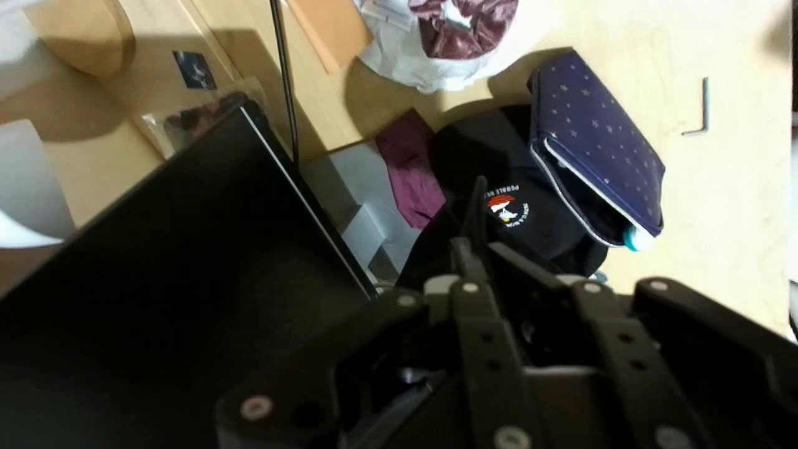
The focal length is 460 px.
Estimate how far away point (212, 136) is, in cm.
36.1
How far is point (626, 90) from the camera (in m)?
0.456
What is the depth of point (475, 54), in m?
0.449
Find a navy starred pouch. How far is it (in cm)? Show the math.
Pixel: (592, 136)
Opposite edges: (533, 71), (653, 237)
Size in the image = √((653 − 533)² + (237 − 71)²) = 205 px
Actual size ≈ 19.0 cm
Depth = focal length × actual size ÷ size in the image = 460 × 19.0 ÷ 205 = 42.6 cm
